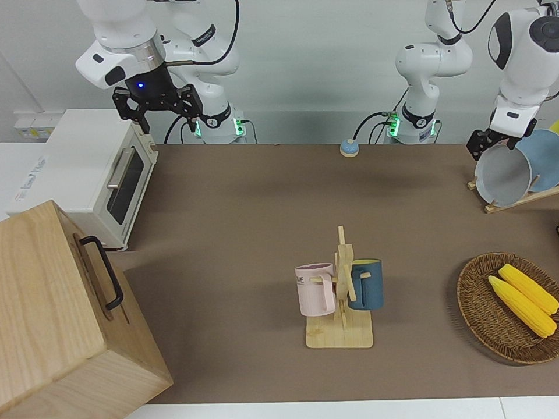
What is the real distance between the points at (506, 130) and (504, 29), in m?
0.186
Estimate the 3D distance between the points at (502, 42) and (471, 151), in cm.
24.9
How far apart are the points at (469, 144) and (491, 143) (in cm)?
4.8
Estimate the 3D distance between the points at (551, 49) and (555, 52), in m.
0.009
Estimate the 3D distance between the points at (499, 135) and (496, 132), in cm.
1.5
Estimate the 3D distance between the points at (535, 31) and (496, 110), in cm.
15.5
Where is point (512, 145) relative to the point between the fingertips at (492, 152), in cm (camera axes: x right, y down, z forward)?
4.1, -1.3, -1.9
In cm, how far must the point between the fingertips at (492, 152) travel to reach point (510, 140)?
4.8
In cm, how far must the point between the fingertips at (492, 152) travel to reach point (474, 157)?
5.7
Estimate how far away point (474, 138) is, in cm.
82.4
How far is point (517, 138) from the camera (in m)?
0.856
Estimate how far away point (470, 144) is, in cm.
85.2
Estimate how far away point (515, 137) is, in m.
0.836
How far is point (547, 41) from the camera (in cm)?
59.2
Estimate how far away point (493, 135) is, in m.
0.812
